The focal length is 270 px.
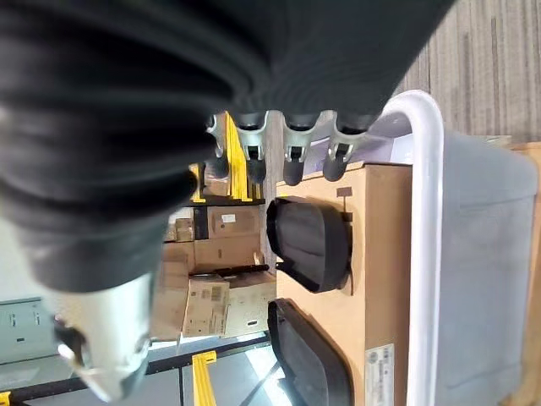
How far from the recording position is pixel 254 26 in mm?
61

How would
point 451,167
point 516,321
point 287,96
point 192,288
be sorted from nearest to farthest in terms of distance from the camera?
point 287,96 < point 451,167 < point 516,321 < point 192,288

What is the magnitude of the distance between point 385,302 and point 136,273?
1.165ft

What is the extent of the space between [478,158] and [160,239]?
0.422 metres

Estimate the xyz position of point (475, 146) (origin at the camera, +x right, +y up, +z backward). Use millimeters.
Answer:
(283, 90, -342)

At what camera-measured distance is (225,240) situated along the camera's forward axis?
2.100 metres

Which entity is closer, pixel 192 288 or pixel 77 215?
pixel 77 215

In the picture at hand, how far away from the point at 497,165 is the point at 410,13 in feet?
1.374

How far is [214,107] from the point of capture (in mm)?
74

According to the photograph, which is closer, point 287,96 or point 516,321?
point 287,96

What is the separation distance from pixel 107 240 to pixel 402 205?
1.155 feet

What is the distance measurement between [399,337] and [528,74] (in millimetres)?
645

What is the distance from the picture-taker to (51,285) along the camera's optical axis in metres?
0.073

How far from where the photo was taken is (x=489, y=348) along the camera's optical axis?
441mm

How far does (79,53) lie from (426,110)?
34.2 centimetres

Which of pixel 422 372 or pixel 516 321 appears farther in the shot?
pixel 516 321

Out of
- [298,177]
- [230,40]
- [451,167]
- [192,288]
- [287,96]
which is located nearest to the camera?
[230,40]

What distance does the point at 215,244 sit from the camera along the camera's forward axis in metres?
2.067

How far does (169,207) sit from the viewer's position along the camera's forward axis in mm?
78

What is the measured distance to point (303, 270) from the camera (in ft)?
1.447

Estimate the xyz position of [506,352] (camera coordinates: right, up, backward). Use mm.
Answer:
(447, -242, -467)

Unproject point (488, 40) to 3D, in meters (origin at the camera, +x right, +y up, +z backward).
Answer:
(0.558, 0.424, -0.627)

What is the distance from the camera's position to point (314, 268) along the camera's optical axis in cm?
41.0
